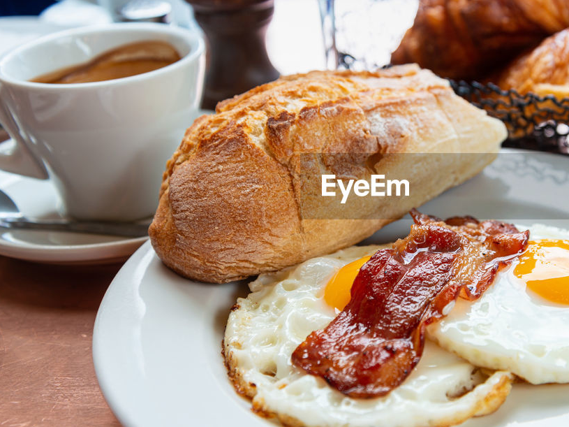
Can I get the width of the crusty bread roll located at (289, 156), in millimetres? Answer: 73 mm or so.
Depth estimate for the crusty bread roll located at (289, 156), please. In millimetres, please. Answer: About 400 mm.
